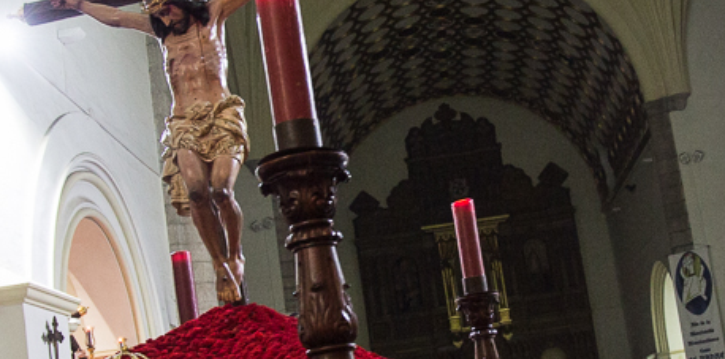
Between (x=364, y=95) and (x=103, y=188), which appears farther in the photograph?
(x=364, y=95)

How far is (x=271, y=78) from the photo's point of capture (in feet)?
7.61

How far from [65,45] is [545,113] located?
2068 centimetres

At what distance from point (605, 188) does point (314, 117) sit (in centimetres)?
2588

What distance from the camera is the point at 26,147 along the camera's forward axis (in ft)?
26.2

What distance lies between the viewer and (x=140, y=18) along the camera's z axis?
171 inches

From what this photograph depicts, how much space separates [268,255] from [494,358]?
14493mm

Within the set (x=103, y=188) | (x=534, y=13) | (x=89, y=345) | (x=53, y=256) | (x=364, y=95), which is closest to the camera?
(x=89, y=345)

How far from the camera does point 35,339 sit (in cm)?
706

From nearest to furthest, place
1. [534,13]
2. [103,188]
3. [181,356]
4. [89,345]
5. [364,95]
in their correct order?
1. [181,356]
2. [89,345]
3. [103,188]
4. [534,13]
5. [364,95]

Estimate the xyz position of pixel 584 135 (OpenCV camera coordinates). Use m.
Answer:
(5.04, -1.00, 27.57)

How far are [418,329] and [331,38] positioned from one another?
9.81 m

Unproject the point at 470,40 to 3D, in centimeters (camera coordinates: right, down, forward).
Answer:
(222, -285, 2495)

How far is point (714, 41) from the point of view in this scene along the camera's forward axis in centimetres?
1806

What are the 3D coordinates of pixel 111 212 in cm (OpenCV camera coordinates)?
(-208, 28, 1017)

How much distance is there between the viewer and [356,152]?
96.1 feet

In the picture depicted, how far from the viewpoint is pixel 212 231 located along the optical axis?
160 inches

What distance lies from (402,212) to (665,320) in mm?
7240

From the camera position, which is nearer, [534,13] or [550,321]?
[534,13]

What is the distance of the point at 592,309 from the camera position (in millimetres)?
28157

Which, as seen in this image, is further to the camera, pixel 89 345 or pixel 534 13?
pixel 534 13

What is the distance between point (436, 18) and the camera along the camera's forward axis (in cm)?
2315

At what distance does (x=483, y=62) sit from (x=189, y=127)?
23.1 meters
